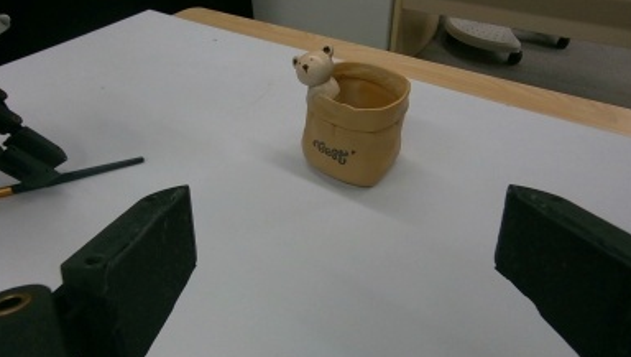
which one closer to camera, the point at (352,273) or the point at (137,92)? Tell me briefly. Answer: The point at (352,273) is closer.
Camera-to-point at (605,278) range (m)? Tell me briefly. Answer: The camera is 0.067 m from the point at (605,278).
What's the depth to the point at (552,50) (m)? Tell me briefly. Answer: About 1.799 m.
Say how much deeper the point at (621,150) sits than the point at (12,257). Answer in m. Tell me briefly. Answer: 0.065 m more distance.
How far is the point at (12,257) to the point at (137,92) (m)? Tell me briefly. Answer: Roughly 0.232 m in a straight line.
